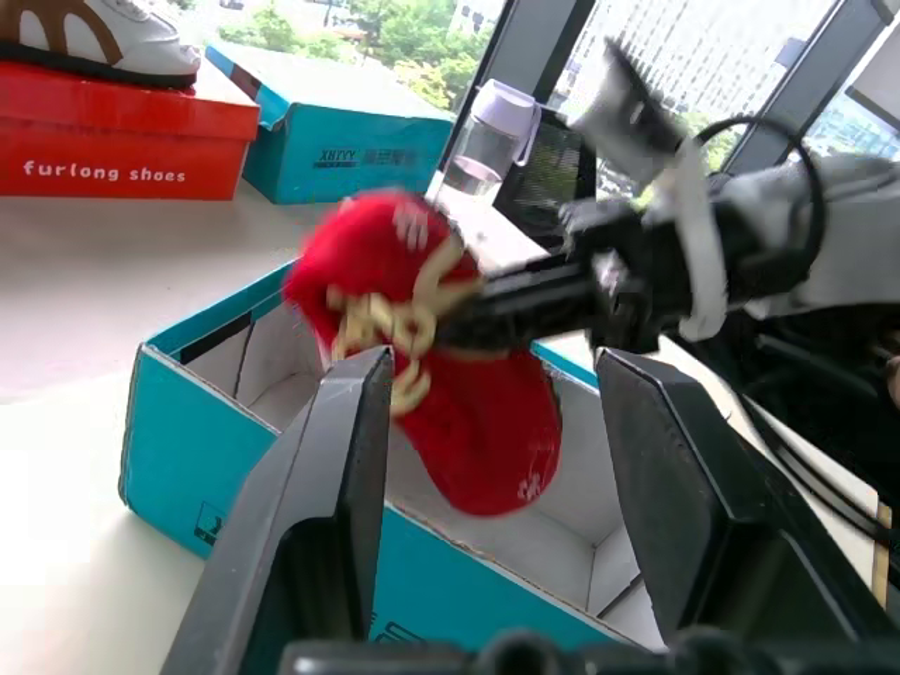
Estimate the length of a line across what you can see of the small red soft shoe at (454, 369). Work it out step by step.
Actual span ≈ 13.3 cm
Edges: (330, 214), (546, 484)
Span in the image = √((546 − 330)² + (484 − 214)²) = 346 px
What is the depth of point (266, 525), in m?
0.06
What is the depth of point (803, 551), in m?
0.06
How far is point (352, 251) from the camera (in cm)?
18.5
